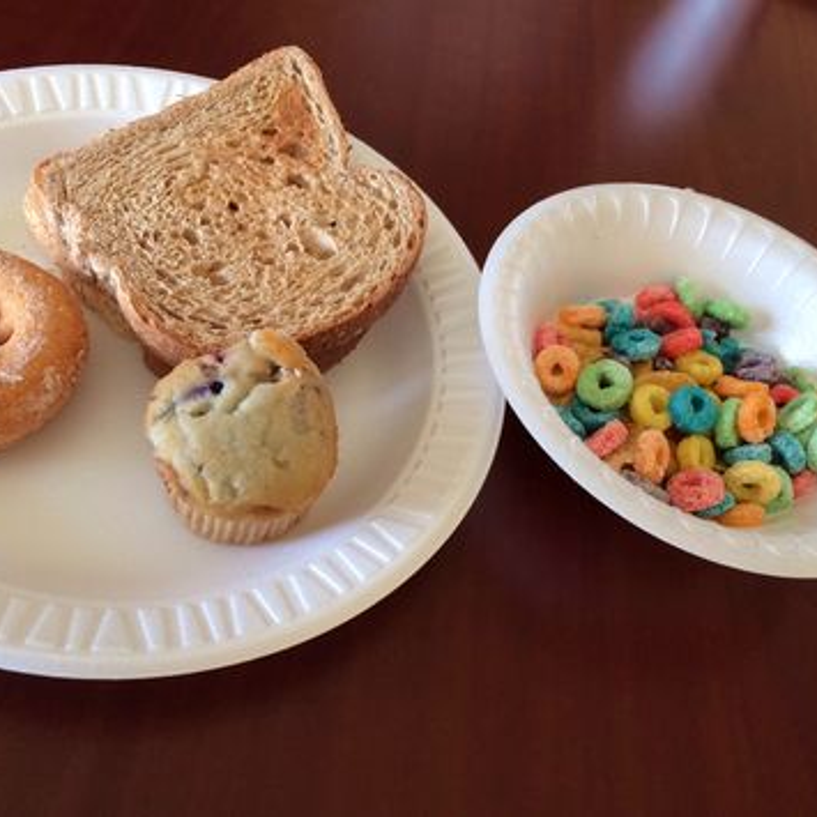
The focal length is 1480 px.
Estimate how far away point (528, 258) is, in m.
0.468
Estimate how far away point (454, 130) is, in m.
0.556
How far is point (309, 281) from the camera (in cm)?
46.9
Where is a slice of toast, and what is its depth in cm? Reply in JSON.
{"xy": [233, 217], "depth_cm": 48.2}
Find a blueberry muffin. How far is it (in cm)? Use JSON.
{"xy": [245, 438], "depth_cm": 41.4}
